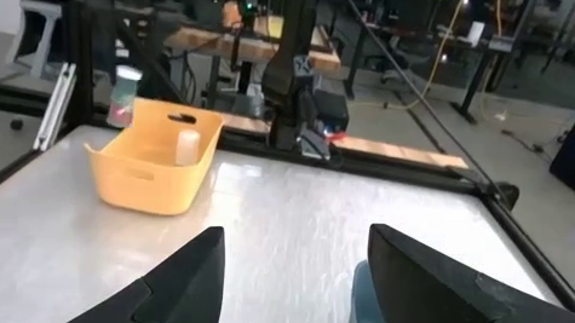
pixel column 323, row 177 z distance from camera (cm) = 68.3
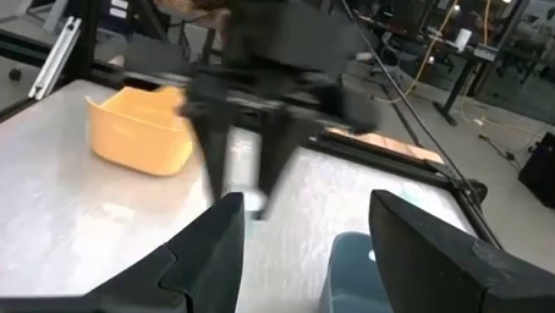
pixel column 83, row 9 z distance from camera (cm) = 63.7
